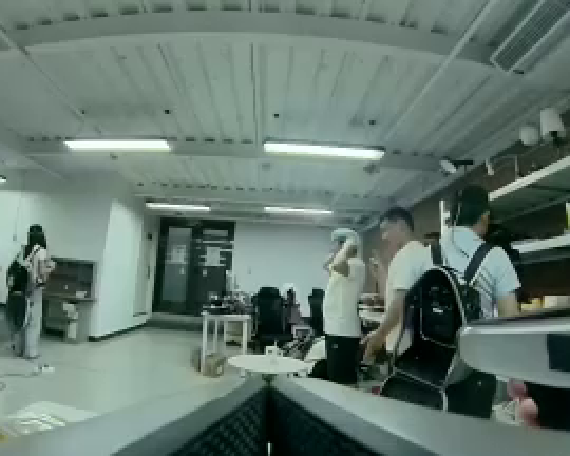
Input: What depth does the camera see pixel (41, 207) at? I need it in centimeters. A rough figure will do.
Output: Around 464 cm
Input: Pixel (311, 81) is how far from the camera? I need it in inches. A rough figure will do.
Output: Around 104 in
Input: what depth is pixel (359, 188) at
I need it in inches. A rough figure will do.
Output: Around 210 in
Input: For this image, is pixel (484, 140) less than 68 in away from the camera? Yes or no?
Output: No
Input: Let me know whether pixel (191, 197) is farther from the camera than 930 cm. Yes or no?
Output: No
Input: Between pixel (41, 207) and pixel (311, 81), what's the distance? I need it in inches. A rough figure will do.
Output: Around 194 in
